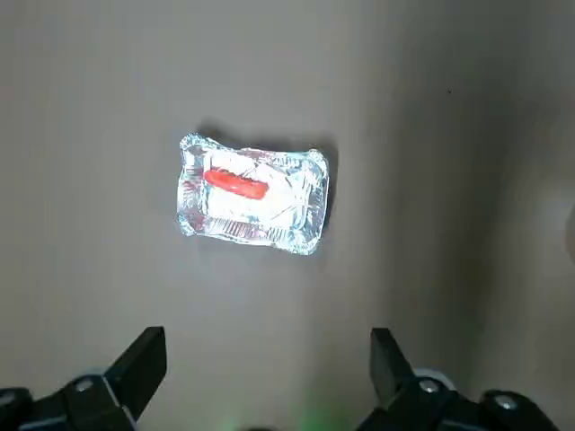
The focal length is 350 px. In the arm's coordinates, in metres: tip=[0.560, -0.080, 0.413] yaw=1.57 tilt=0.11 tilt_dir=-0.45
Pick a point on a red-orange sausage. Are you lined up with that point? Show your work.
Red-orange sausage: at (250, 189)
Spot straight below the gripper: (300, 194)
Error right in the picture: about -0.078 m
Error up in the picture: about 0.011 m
Picture right, in the arm's axes = (cos(yaw), sin(yaw)) = (cos(1.57), sin(1.57)) = (0.001, 1.000)
Picture up, in the arm's axes = (-sin(yaw), cos(yaw)) = (-1.000, 0.001)
Move = error right * picture right + error up * picture up = -0.078 * (0.001, 1.000) + 0.011 * (-1.000, 0.001) = (-0.011, -0.078) m
Goal = tip + move = (0.560, -0.080) + (-0.011, -0.078) = (0.549, -0.158) m
Length of the move = sqrt((-0.011)^2 + (-0.078)^2) = 0.079 m
Lined up (within 0.02 m)? 0.079 >= 0.02, so no
